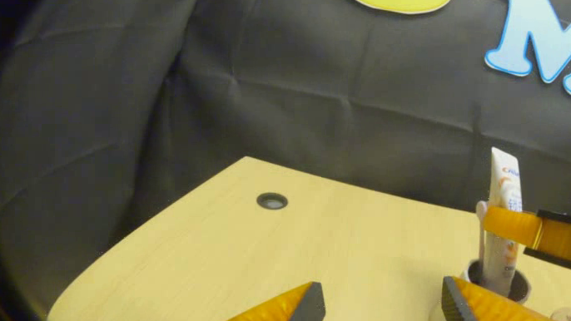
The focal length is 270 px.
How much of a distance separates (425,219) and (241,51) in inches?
26.04

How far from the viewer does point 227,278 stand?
31.7 centimetres

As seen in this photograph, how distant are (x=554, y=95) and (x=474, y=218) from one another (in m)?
0.423

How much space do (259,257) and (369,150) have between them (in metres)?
0.400

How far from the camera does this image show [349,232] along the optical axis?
42.3 cm

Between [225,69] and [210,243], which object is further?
[225,69]

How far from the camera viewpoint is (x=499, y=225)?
17.1 centimetres

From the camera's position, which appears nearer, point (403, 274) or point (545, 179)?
point (403, 274)

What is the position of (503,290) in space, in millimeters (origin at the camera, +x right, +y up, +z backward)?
(208, -160, -173)

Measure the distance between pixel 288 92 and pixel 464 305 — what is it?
25.11 inches

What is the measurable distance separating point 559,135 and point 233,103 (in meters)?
0.892

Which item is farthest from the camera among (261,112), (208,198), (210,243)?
(261,112)

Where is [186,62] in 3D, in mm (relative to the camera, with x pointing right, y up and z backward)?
(-338, 336, -759)

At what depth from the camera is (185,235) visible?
39.0 centimetres

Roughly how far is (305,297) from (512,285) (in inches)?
9.59

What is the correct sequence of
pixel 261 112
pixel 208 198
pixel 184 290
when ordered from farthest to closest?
pixel 261 112 → pixel 208 198 → pixel 184 290

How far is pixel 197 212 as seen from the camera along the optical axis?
0.448 m

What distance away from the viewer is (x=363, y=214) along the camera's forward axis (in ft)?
1.562

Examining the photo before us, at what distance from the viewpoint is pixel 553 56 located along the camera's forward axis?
0.347 meters

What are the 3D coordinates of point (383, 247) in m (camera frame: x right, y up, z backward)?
(0.148, -0.160, -0.383)

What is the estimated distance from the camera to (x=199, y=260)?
13.48 inches

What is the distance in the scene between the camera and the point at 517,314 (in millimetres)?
63

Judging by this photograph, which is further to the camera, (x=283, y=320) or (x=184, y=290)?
(x=184, y=290)
